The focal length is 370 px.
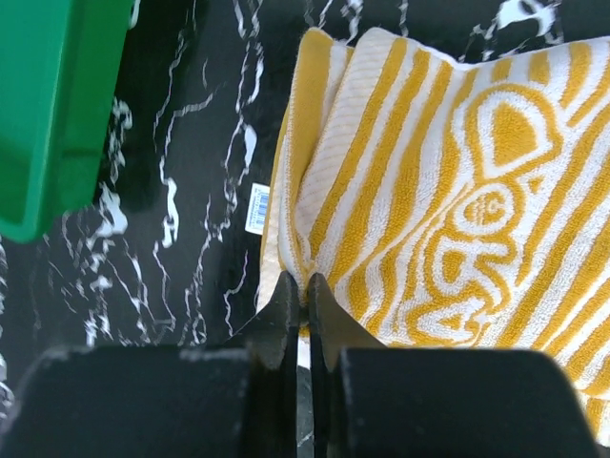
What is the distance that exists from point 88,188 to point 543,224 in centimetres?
30.9

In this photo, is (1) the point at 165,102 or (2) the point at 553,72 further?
(1) the point at 165,102

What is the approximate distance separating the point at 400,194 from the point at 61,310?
31.4 centimetres

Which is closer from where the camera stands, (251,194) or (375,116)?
(375,116)

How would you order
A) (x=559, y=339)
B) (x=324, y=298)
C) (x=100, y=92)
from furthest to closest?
(x=100, y=92) > (x=559, y=339) > (x=324, y=298)

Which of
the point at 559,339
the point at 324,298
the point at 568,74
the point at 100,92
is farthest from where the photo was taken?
the point at 100,92

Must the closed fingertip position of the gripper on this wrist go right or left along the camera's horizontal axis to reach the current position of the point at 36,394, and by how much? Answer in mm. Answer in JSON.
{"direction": "left", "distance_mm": 22}

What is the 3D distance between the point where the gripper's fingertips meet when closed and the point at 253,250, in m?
0.13

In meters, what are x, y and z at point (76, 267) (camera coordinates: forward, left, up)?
(0.317, 0.199, -0.030)

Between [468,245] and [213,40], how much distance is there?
207mm

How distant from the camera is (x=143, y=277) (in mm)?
301

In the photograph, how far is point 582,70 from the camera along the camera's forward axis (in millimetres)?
184

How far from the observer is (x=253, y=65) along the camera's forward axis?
242 millimetres

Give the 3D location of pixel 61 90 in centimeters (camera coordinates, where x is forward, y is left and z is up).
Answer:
(21.4, 14.4, 8.3)

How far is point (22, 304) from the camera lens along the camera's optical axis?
0.34 meters

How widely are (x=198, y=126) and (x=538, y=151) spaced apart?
0.696 feet

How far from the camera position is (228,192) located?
0.27 meters

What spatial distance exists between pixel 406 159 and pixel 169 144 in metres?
0.17

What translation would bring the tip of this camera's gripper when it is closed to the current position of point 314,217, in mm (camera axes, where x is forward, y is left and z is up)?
(56, -5, 28)

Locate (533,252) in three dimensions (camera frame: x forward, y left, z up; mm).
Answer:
(207, -125, -11)

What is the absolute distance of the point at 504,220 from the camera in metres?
0.21

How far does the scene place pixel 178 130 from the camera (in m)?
0.27

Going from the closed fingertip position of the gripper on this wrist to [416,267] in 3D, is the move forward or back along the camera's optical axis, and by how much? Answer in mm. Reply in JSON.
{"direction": "forward", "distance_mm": 66}

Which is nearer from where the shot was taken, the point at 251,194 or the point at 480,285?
the point at 480,285

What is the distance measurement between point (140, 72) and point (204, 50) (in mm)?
53

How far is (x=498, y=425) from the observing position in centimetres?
3.0

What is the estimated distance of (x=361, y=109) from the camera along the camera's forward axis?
0.21m
